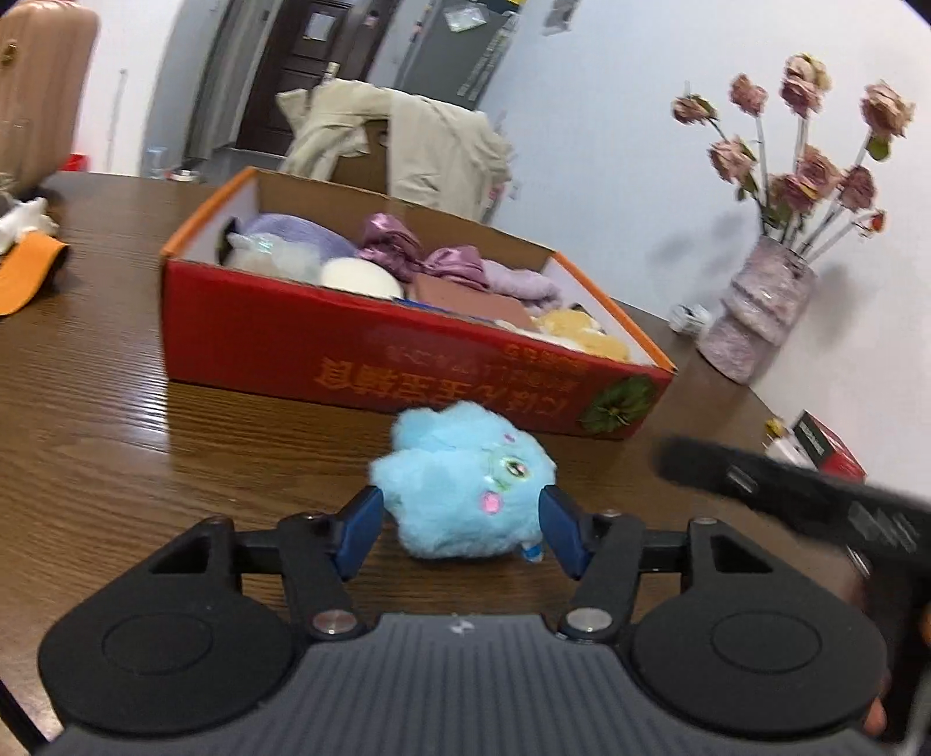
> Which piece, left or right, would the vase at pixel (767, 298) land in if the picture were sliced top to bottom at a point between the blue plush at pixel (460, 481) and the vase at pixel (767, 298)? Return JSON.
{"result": "right"}
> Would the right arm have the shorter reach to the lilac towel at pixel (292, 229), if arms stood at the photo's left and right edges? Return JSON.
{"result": "no"}
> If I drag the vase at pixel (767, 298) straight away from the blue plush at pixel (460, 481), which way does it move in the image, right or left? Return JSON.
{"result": "right"}
